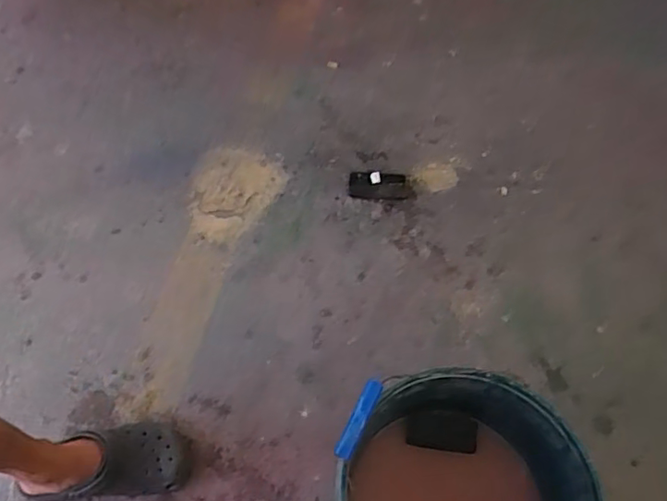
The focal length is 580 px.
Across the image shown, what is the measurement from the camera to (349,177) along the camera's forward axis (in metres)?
1.322

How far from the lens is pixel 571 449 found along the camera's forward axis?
741 millimetres

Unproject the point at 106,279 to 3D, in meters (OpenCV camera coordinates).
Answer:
(-0.470, 0.060, 1.197)

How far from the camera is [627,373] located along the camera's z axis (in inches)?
44.16

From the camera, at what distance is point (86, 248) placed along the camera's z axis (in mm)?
1227

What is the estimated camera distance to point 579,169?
142.0 cm

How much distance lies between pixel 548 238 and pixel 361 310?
18.31 inches

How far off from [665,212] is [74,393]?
4.377 feet

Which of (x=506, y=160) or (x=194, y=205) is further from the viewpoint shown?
(x=506, y=160)

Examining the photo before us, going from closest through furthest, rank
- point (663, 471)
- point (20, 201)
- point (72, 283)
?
point (663, 471)
point (72, 283)
point (20, 201)

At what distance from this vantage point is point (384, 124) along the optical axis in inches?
55.75

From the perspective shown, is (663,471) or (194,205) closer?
(663,471)

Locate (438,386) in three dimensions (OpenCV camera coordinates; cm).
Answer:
(14.7, 19.1, 81.2)

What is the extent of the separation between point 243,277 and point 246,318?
0.331 ft

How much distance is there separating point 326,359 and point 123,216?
0.540 meters

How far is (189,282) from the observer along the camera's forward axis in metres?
1.199

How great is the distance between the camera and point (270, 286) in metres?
1.186

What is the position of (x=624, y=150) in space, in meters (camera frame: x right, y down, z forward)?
(0.721, -0.249, 1.435)

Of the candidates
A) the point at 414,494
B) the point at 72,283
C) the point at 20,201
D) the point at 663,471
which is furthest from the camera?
the point at 20,201

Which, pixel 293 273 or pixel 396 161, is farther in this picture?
pixel 396 161

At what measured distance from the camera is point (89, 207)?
128.8 centimetres

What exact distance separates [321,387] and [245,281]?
0.278 metres

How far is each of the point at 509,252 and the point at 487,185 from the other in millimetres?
201
